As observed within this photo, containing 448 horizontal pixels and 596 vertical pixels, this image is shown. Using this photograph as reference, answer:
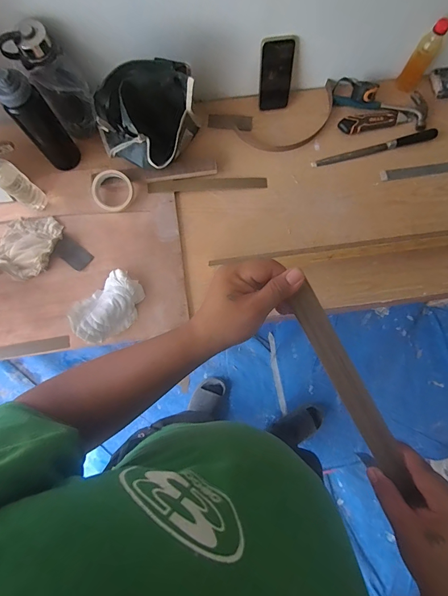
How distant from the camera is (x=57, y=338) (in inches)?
32.00

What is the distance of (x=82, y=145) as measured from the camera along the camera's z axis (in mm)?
865

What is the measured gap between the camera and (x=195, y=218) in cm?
85.7

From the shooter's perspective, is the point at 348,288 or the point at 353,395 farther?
the point at 348,288

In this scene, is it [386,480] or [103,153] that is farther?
[103,153]

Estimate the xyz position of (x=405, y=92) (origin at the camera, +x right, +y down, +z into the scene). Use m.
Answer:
(0.483, -0.548, 0.896)

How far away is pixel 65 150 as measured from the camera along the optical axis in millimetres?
828

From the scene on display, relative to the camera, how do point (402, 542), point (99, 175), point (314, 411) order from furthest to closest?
point (314, 411)
point (99, 175)
point (402, 542)

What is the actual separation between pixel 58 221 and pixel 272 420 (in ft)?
3.413

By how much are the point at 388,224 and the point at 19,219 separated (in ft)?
2.995

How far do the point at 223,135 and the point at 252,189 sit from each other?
0.169 metres

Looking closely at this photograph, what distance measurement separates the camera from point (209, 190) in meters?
0.872

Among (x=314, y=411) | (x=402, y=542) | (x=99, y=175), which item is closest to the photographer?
(x=402, y=542)

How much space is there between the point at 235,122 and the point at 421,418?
1.304m

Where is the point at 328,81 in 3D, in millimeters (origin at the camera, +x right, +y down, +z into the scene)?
(281, -581, 903)

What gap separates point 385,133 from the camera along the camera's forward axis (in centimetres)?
87.9

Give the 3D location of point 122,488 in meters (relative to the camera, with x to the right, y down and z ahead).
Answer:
(-0.070, 0.132, 0.233)

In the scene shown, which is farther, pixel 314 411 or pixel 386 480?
pixel 314 411

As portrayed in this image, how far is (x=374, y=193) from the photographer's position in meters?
0.856

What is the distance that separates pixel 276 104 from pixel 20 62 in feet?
1.926

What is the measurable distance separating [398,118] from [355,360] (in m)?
0.890

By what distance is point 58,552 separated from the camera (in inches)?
7.10

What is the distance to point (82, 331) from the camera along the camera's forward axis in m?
0.730
